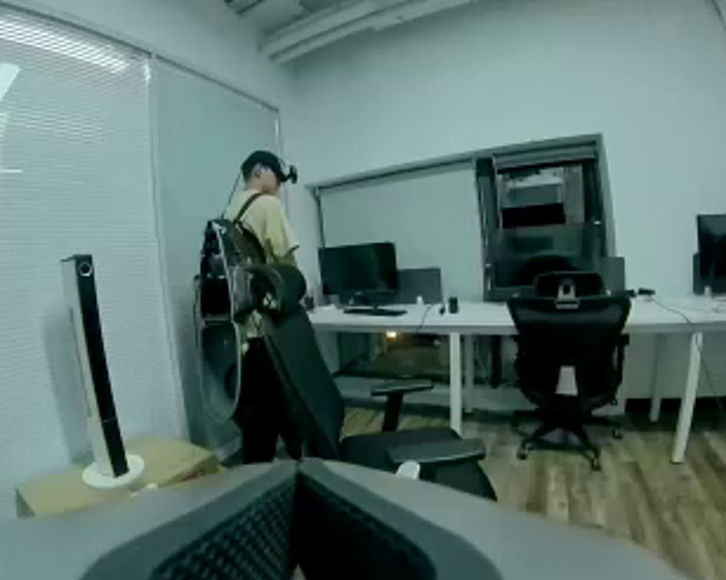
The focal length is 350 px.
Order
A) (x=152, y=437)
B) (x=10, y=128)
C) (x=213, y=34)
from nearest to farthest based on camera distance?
(x=10, y=128)
(x=152, y=437)
(x=213, y=34)

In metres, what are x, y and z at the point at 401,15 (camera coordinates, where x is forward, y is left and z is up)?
(2.115, -0.331, 1.870)

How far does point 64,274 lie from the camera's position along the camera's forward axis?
0.97 meters

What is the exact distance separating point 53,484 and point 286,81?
10.174 ft

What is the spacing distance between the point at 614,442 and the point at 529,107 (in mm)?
2103

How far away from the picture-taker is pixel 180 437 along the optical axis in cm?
163.8

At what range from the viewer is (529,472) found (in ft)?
5.51

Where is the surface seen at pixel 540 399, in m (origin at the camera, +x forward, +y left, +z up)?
(1.738, -0.915, -0.549)

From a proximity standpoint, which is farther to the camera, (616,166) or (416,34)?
(416,34)

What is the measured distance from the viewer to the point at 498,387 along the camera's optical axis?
2.64 m

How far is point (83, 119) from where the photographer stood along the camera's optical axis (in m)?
1.19

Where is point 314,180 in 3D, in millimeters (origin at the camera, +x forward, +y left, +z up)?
(2829, 381, 901)

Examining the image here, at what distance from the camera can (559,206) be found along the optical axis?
2.41 m

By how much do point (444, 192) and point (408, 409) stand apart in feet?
5.27

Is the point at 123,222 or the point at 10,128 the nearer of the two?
the point at 10,128

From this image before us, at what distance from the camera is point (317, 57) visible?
267.5 cm

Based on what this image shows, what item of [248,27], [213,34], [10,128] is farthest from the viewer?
[248,27]

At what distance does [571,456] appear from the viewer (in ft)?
5.79

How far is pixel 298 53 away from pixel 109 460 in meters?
2.88

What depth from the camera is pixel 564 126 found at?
2.11m

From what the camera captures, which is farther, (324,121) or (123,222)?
(324,121)

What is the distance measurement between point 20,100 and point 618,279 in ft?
10.38

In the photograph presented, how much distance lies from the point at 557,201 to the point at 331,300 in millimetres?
1813
